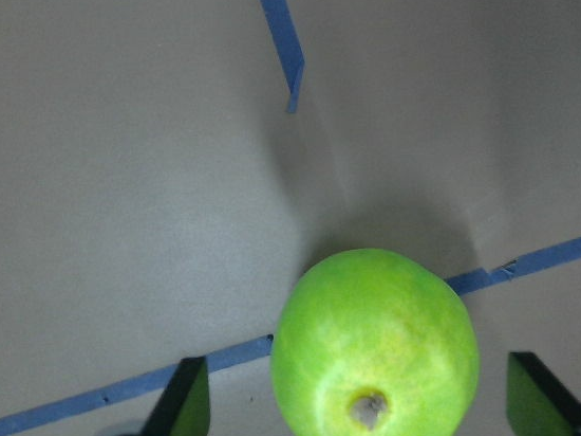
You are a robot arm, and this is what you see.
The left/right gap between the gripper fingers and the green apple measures 0.007 metres to the right.
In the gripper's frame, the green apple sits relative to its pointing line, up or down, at 0.001 metres up.
